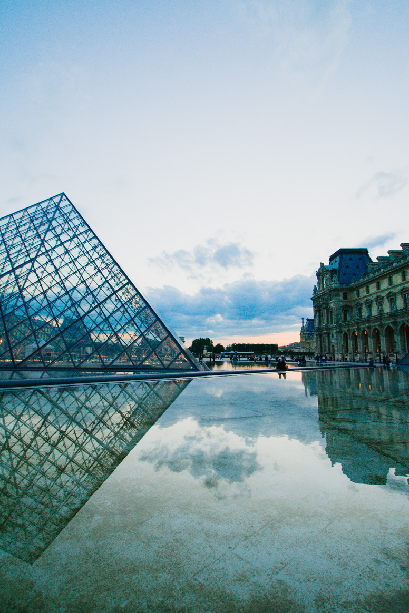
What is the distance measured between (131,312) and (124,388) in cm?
914

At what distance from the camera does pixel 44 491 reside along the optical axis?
3.30 m

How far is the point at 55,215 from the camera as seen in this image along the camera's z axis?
25.4 metres

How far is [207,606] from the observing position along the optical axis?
179 centimetres

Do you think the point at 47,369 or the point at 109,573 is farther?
the point at 47,369

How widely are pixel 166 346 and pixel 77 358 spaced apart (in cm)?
532

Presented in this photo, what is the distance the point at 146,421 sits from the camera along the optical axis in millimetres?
6253

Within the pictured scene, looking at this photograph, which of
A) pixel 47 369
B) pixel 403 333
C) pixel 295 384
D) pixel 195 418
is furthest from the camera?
pixel 403 333

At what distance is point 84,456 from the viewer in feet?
14.0

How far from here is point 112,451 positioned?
14.6ft

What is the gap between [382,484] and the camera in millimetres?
3334

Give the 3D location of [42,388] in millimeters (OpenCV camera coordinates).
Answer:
(-6144, 3116, 11762)

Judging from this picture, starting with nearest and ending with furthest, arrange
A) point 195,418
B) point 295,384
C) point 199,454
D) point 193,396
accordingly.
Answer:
point 199,454
point 195,418
point 193,396
point 295,384

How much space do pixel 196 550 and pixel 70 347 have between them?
17950 millimetres

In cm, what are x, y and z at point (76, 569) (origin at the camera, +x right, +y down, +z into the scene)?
(-87, 179, 211)

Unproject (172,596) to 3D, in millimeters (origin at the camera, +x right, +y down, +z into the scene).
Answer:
(-193, 1755, 1872)

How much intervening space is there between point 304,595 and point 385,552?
795mm

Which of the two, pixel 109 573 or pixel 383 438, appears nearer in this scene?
pixel 109 573

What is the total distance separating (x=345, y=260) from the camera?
67.8 meters

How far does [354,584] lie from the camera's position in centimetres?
196

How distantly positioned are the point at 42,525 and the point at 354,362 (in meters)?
57.3

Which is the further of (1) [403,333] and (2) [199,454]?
(1) [403,333]

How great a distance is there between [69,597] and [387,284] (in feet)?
183
